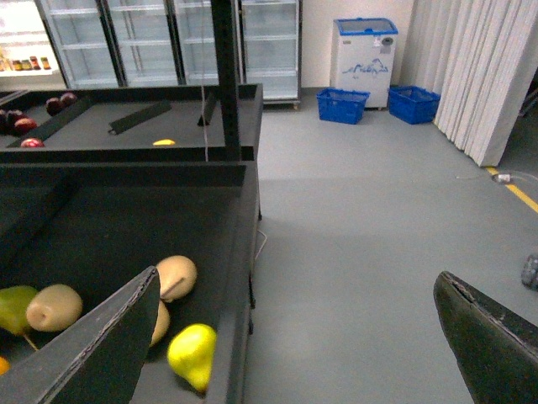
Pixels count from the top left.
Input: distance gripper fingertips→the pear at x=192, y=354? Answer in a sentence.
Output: The distance separating the pear at x=192, y=354 from the fingertips is 409mm.
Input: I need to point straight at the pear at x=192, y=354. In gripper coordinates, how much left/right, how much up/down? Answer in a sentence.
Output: To center the pear at x=192, y=354 on the tool axis, the gripper moves 113mm left and 330mm down.
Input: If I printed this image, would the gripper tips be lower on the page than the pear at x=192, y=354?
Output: No.
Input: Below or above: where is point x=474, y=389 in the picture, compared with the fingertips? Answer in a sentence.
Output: Point x=474, y=389 appears below the fingertips in the picture.
